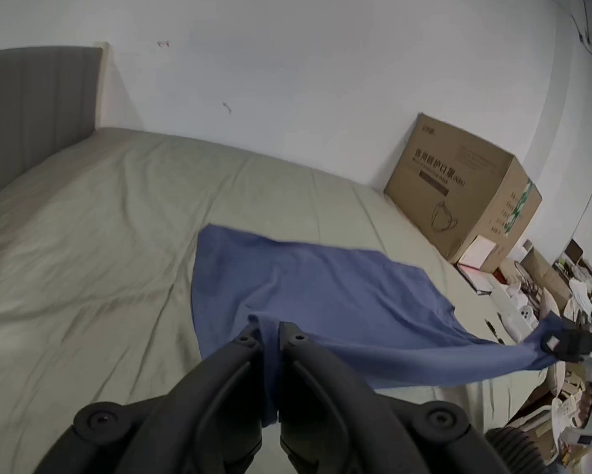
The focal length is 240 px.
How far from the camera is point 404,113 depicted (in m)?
1.046

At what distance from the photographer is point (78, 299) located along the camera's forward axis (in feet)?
0.739

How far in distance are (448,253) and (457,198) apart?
0.229 meters

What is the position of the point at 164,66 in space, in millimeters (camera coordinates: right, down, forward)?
(-517, -700, 694)

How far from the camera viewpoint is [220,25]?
649 millimetres

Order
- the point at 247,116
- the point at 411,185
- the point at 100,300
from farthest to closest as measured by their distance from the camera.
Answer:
the point at 411,185 > the point at 247,116 > the point at 100,300

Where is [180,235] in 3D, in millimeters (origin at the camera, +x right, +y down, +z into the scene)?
(-219, -2, 413)

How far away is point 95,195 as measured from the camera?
397 millimetres

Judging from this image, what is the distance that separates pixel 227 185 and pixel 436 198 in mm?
888

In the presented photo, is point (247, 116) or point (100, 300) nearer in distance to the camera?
point (100, 300)

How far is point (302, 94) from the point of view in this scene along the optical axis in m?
0.909

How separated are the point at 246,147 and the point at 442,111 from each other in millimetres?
1111

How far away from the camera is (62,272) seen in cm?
23.7

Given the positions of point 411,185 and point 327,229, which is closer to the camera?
point 327,229

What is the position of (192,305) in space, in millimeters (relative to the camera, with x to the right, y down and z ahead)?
(-148, 101, 311)

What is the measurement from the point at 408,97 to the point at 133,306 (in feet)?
4.448

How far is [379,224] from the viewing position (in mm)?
831

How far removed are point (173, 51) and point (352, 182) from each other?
1.033 metres

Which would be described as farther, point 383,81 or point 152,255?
point 383,81

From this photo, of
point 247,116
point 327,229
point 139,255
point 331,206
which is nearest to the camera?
point 139,255

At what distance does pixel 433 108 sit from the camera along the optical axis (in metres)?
1.051

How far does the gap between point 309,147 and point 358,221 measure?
0.493 metres

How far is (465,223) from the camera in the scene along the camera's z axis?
79.6 centimetres
